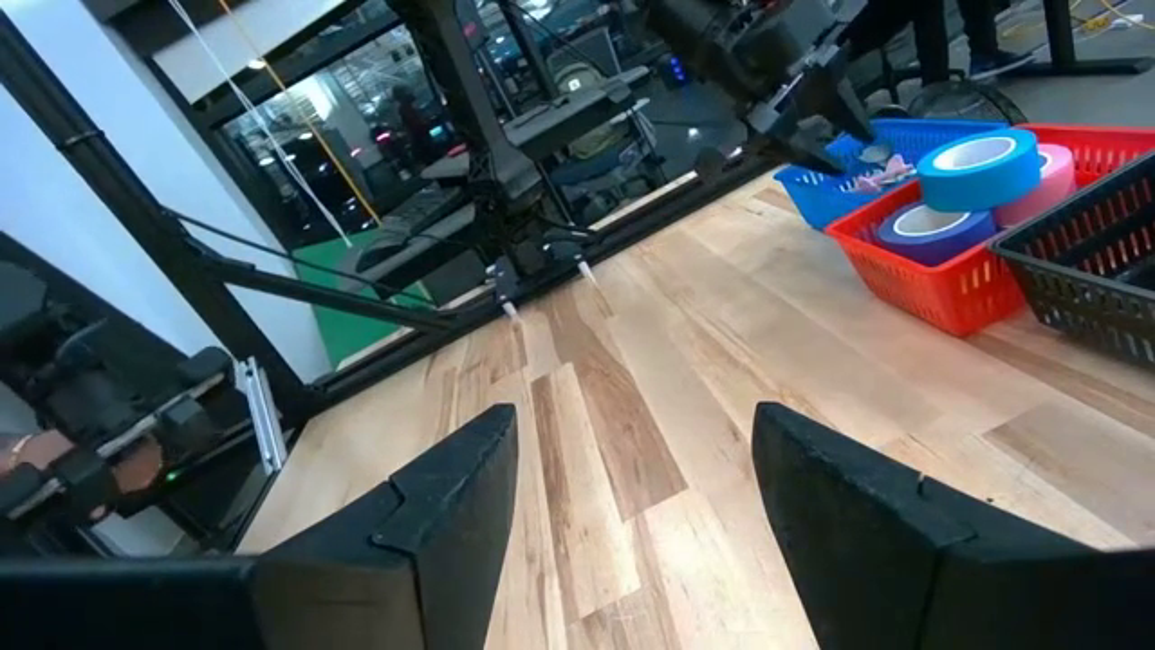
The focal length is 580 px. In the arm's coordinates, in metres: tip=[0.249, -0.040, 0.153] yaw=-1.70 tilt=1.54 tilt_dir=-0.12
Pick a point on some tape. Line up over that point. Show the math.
Tape: at (977, 172)
Spot straight below the gripper: below the picture
Gap right in the picture ≈ 0.194 m
Gap up in the picture ≈ 0.244 m
Picture right, in the arm's axes = (cos(yaw), sin(yaw)) = (cos(-1.70), sin(-1.70)) = (-0.129, -0.992)
Picture up, in the arm's axes = (-sin(yaw), cos(yaw)) = (0.992, -0.129)
Move = gap right × picture right + gap up × picture up = 0.194 × (-0.129, -0.992) + 0.244 × (0.992, -0.129) = (0.217, -0.224) m
Target = tip + move = (0.249, -0.040) + (0.217, -0.224) = (0.466, -0.264) m
Length of the move = √(0.217² + (-0.224)²) = 0.312 m
Lined up to begin with (within 0.02 m)? 0.312 ≥ 0.02, so no
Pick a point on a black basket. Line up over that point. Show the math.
Black basket: at (1076, 253)
Spot straight below the gripper: below the picture
Gap right in the picture ≈ 0.206 m
Gap up in the picture ≈ 0.197 m
Picture right, in the arm's axes = (cos(yaw), sin(yaw)) = (cos(-1.70), sin(-1.70)) = (-0.129, -0.992)
Picture up, in the arm's axes = (-sin(yaw), cos(yaw)) = (0.992, -0.129)
Move = gap right × picture right + gap up × picture up = 0.206 × (-0.129, -0.992) + 0.197 × (0.992, -0.129) = (0.169, -0.230) m
Target = tip + move = (0.249, -0.040) + (0.169, -0.230) = (0.418, -0.270) m
Length of the move = √(0.169² + (-0.230)²) = 0.285 m
Lined up to begin with (within 0.02 m)? 0.285 ≥ 0.02, so no
